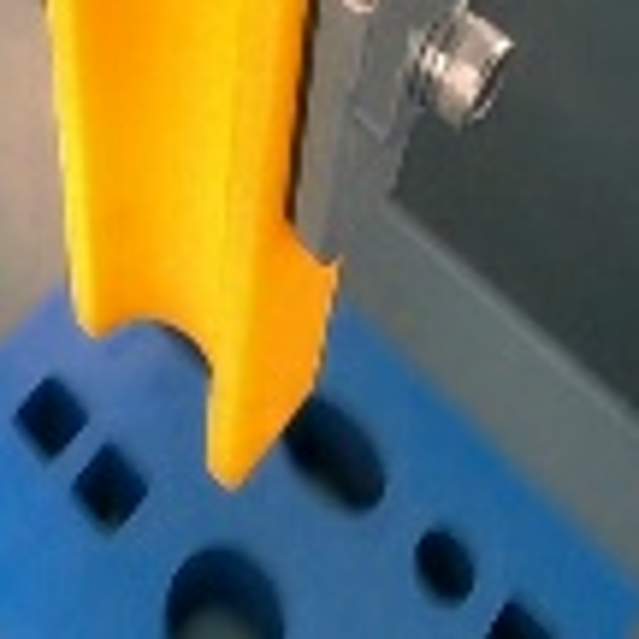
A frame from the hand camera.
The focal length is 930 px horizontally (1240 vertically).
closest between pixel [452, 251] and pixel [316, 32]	pixel [316, 32]
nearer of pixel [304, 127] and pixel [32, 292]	pixel [304, 127]
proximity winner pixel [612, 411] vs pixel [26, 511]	pixel [26, 511]
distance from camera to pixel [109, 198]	16.5 cm
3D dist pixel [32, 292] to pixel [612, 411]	26.9 cm
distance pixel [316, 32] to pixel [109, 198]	6.5 cm
